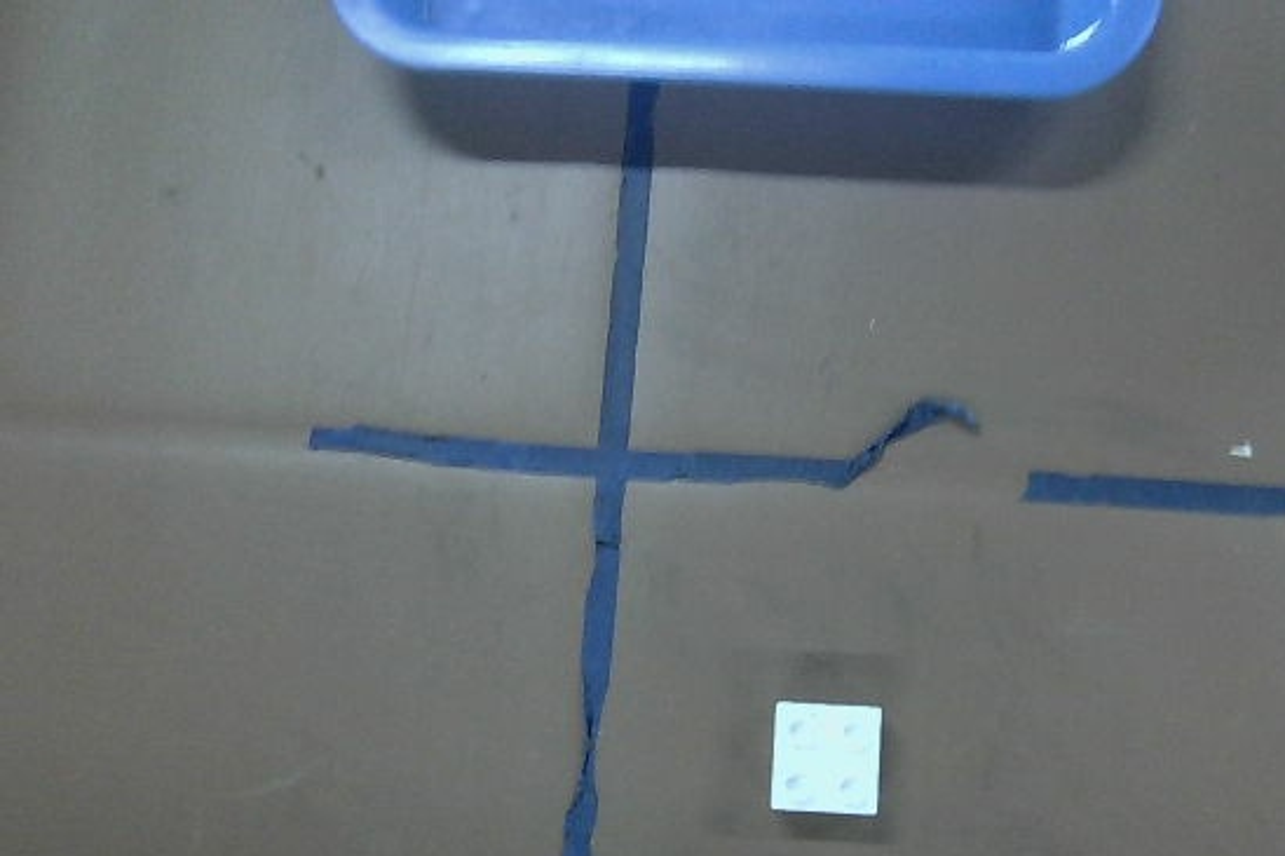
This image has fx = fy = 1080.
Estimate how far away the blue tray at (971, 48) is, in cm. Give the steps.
True size ≈ 24.1 cm
Edge pixels: (371, 49), (1140, 49)
Size in pixels = 1140 − 371 = 769 px
Distance = focal length × true size / size in pixels = 1080 × 24.1 / 769 = 33.8 cm
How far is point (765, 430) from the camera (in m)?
0.357
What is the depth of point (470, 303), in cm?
36.6
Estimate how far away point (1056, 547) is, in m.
0.349
